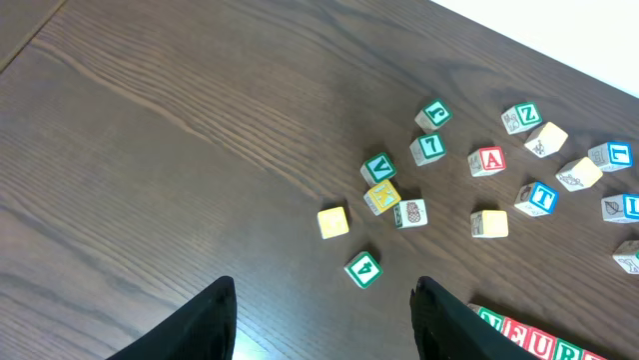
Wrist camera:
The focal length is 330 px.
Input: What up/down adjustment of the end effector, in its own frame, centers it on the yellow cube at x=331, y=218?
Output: Down 13.1 cm
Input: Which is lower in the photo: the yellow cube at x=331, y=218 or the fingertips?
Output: The fingertips
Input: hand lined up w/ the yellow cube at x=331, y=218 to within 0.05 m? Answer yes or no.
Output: No
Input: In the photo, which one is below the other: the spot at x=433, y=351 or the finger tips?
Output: The spot at x=433, y=351
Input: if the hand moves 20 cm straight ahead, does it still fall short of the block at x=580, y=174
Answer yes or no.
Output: Yes
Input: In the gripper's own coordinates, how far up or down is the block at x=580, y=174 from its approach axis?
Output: Down 9.8 cm
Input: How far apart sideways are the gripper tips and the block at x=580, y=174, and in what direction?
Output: Right 32.4 cm
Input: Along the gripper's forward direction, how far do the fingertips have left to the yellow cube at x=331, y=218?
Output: Around 24.5 cm
